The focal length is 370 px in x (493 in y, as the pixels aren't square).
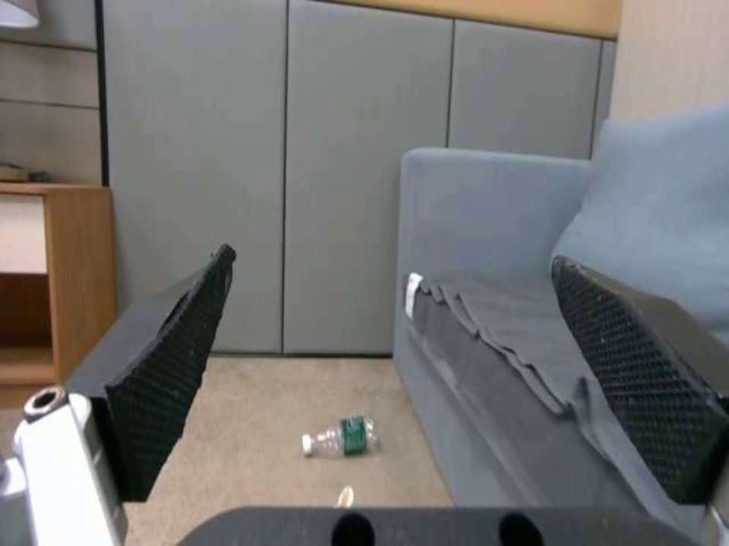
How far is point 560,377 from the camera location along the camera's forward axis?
444 mm

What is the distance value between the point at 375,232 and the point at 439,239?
25.6 cm

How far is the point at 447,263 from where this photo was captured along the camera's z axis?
45.79 inches

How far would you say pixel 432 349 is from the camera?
80.0 centimetres

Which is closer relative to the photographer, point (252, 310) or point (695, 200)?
point (695, 200)

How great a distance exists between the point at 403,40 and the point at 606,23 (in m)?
0.755

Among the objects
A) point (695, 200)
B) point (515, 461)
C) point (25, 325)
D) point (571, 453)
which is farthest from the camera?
point (25, 325)

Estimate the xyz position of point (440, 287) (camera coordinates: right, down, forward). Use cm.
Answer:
(16.3, 2.6, 81.9)

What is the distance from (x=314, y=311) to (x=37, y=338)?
2.784 ft

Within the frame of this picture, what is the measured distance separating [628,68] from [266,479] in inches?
59.86

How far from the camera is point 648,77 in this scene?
1.230 m

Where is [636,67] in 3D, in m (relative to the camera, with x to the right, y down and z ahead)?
(0.931, -0.526, 1.275)

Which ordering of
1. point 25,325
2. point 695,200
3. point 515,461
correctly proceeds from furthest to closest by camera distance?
1. point 25,325
2. point 695,200
3. point 515,461

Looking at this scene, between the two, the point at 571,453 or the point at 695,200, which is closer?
the point at 571,453

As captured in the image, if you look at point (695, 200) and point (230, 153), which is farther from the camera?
point (230, 153)

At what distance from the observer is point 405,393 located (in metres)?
1.157

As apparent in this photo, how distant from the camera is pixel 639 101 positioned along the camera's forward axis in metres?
1.264

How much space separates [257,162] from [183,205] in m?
0.264

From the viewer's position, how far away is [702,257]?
2.144 ft

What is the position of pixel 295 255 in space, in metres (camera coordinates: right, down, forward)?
(-0.245, -0.042, 1.296)

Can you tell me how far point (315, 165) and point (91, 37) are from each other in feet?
2.372

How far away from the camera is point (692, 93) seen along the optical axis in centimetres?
108.8

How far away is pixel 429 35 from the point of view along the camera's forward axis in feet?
4.107
